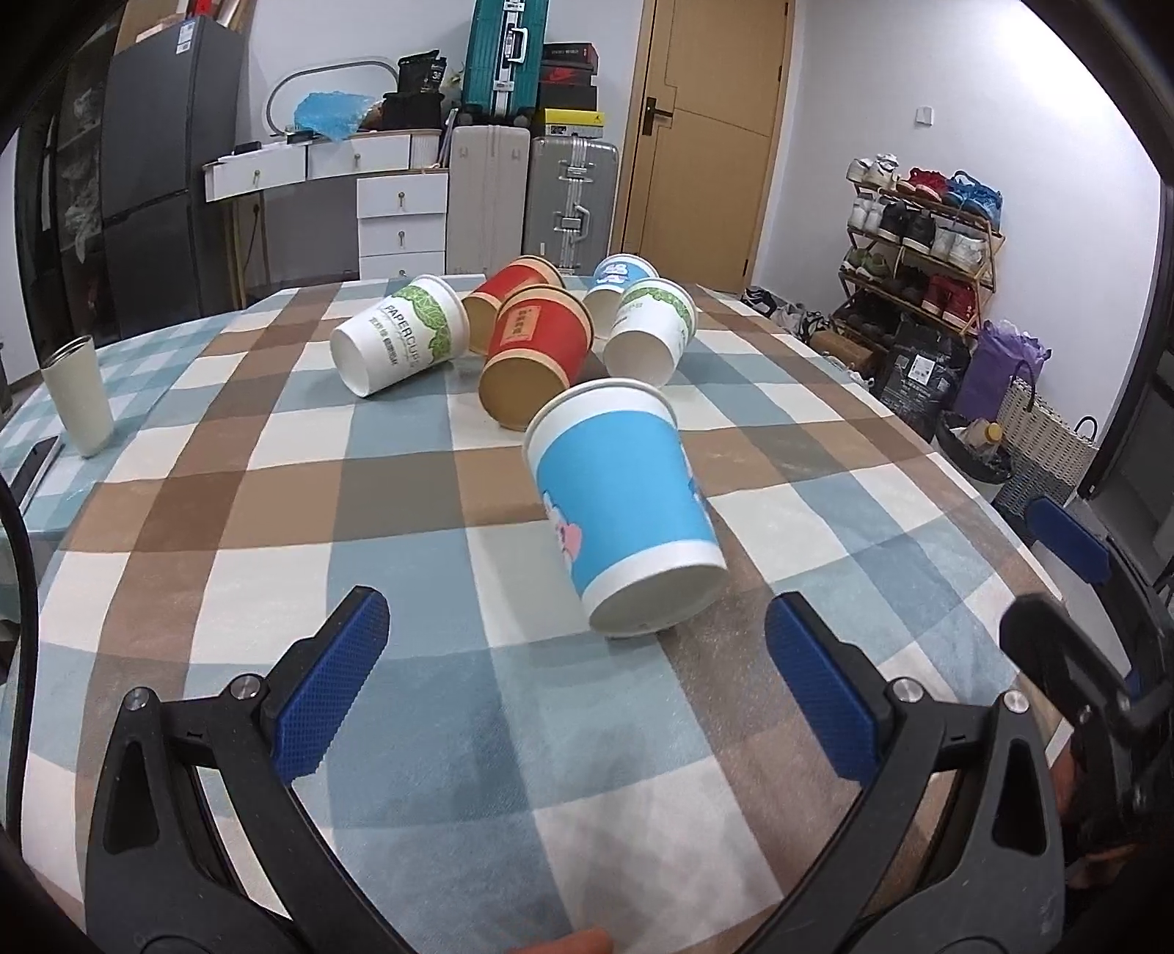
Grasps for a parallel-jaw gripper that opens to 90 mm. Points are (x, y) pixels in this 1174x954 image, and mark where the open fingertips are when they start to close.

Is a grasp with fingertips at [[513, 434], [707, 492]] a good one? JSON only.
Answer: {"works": true}

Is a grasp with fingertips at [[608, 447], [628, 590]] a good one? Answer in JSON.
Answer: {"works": false, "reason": "slips"}

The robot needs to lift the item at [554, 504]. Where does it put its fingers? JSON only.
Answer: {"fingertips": [[524, 519], [708, 502]]}

